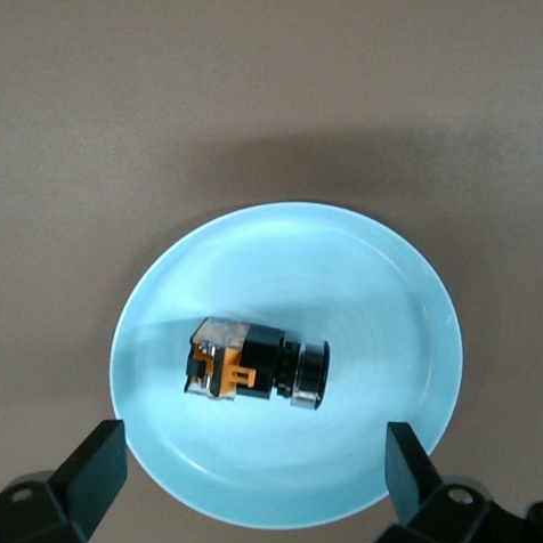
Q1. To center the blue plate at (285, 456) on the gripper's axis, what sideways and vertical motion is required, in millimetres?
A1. It's 12 mm to the right and 50 mm down in the gripper's frame.

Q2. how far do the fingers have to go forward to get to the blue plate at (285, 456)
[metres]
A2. 0.090 m forward.

